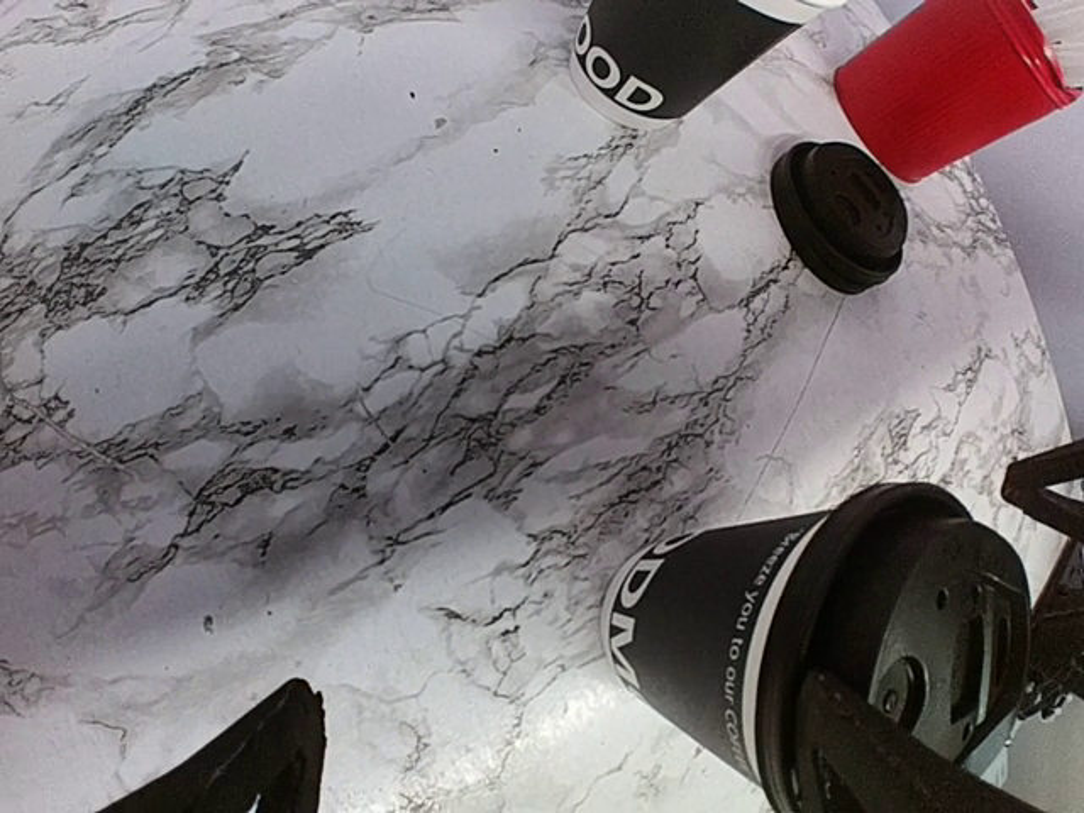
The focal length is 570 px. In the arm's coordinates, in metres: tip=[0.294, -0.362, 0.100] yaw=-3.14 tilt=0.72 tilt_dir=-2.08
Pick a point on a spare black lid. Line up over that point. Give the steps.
Spare black lid: at (839, 212)
Spot straight below the gripper: (447, 629)
Offset right in the image: about 0.183 m
Offset up in the image: about 0.181 m
Image right, in the arm's axes = (cos(yaw), sin(yaw)) = (cos(-3.14), sin(-3.14)) = (-1.000, -0.002)
Image up, in the arm's axes = (-sin(yaw), cos(yaw)) = (0.002, -1.000)
Move = offset right * image right + offset up * image up = 0.183 * (-1.000, -0.002) + 0.181 * (0.002, -1.000) = (-0.183, -0.181) m
Target = tip + move = (0.294, -0.362) + (-0.183, -0.181) = (0.111, -0.543) m
Length of the move = sqrt((-0.183)^2 + (-0.181)^2) = 0.257 m
Lined up before moving (within 0.02 m)? 0.257 >= 0.02, so no
